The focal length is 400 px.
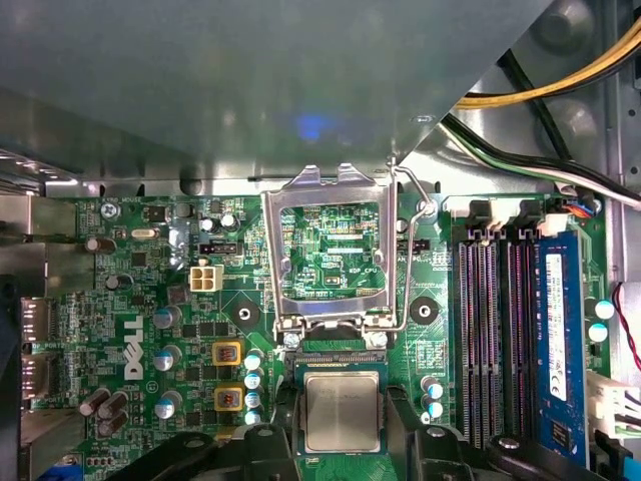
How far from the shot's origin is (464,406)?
163 mm

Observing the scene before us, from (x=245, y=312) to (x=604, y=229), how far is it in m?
0.16

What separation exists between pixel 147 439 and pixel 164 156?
0.12m

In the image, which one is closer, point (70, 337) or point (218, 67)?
point (218, 67)

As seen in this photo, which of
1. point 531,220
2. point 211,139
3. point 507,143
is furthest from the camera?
point 507,143

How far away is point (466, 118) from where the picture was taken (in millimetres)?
179

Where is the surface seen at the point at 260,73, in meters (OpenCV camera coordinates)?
(-0.012, -0.033, 0.076)

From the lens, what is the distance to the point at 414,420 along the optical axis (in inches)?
4.94

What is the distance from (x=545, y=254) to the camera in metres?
0.15

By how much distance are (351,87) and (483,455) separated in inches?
3.80

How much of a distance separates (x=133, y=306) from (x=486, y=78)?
0.19 meters

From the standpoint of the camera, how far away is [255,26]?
2.38 inches

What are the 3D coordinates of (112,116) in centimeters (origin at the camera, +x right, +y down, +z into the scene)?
(-5.2, -3.2, 9.7)

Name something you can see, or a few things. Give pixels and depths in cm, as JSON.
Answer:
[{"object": "motherboard", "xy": [130, 300], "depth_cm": 16.5}]

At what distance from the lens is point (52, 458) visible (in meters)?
0.14

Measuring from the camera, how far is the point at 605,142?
180 mm

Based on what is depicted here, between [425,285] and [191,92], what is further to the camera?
[425,285]

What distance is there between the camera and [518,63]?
0.598 ft
